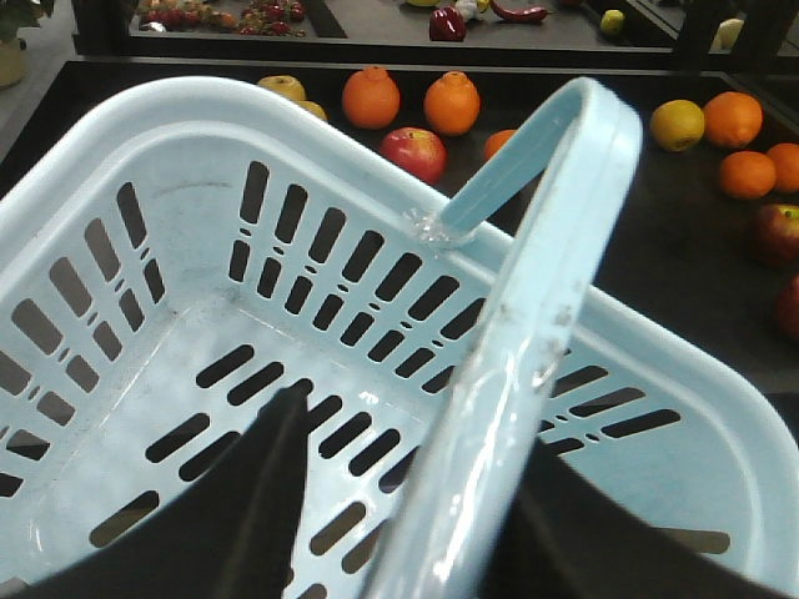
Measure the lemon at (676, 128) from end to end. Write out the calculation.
Actual size ≈ 7.9 cm
Endpoints: (676, 100), (676, 151)
Size in the image = 151 − 100 = 51 px
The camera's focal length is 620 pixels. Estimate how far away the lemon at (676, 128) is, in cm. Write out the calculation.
Distance from the camera = focal length × actual size ÷ size in the image = 620 × 7.9 ÷ 51 = 96.0 cm
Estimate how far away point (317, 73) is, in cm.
99.7
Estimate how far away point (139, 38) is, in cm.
102.6
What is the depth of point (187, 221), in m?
0.264
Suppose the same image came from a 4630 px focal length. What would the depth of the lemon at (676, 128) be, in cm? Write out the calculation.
Distance from the camera = focal length × actual size ÷ size in the image = 4630 × 7.9 ÷ 51 = 717.2 cm
